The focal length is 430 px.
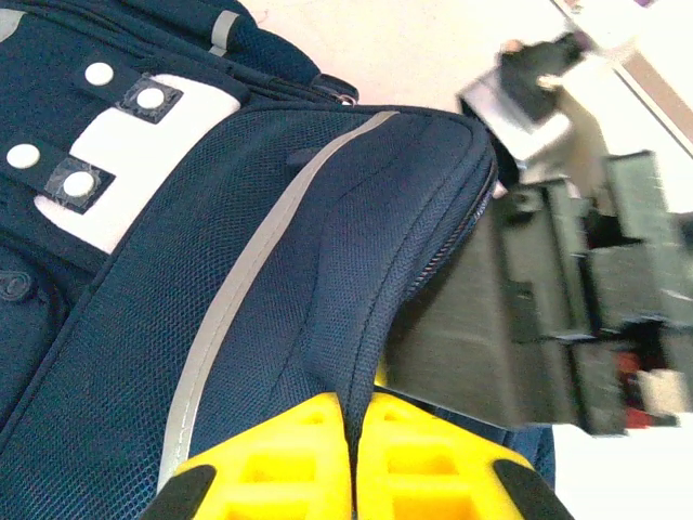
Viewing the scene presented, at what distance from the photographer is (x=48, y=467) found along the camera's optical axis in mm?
151

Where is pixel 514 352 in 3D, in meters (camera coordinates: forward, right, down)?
(0.110, 0.044, 0.024)

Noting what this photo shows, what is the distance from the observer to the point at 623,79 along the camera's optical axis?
0.462 m

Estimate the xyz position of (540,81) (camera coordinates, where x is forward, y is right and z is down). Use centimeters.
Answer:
(14.4, 6.6, -6.1)

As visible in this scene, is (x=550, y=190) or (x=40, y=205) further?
(x=40, y=205)

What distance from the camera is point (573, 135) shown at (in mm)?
145

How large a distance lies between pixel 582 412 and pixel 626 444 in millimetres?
320

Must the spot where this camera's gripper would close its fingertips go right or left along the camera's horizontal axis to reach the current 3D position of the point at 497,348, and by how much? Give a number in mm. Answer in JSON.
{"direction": "right", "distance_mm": 36}

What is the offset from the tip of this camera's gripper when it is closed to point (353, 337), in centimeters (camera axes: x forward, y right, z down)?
(0.1, 0.0, -1.8)

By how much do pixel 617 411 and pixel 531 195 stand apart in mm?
61

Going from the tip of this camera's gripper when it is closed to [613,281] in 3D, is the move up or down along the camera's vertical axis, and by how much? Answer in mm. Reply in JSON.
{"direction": "up", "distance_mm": 30}

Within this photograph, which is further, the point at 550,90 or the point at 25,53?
the point at 25,53

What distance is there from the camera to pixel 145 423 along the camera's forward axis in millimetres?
145

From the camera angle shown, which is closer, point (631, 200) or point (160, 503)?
point (160, 503)

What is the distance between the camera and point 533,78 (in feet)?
0.476

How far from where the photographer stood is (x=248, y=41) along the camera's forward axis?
0.284 m

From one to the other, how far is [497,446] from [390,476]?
0.020 meters

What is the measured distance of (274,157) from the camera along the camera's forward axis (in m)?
0.184

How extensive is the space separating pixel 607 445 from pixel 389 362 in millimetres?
335

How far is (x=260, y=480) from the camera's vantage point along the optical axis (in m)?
0.067

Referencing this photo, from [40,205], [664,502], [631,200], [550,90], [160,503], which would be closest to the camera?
[160,503]

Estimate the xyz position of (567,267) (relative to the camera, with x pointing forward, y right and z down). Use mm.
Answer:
(112, 58, 2)

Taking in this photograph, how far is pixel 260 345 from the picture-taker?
0.441 feet

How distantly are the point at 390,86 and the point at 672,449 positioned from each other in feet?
1.324

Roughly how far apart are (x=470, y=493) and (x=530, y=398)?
5.9 centimetres

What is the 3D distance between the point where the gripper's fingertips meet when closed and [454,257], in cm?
5.2

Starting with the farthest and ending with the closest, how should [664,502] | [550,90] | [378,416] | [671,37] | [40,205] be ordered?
[671,37], [664,502], [40,205], [550,90], [378,416]
